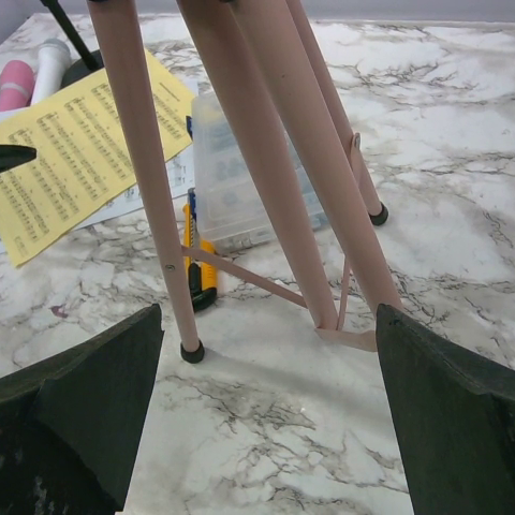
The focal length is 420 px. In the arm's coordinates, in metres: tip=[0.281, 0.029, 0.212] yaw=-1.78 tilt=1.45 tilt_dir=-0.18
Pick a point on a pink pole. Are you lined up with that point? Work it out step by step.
Pink pole: pixel (233, 72)
Where the gripper would land if it went straight down: (333, 428)
Error right in the picture ≈ 0.003 m
Error up in the picture ≈ 0.059 m
Picture right, in the arm's axes = (cos(yaw), sin(yaw)) = (cos(-1.78), sin(-1.78)) = (-0.208, -0.978)
Picture up, in the arm's axes = (-sin(yaw), cos(yaw)) = (0.978, -0.208)
Move = error right × picture right + error up × picture up = 0.003 × (-0.208, -0.978) + 0.059 × (0.978, -0.208) = (0.057, -0.015) m
Target = tip + move = (0.281, 0.029) + (0.057, -0.015) = (0.338, 0.014) m
Length of the move = √(0.057² + (-0.015)²) = 0.059 m
Lined up (within 0.02 m)? 0.059 ≥ 0.02, so no
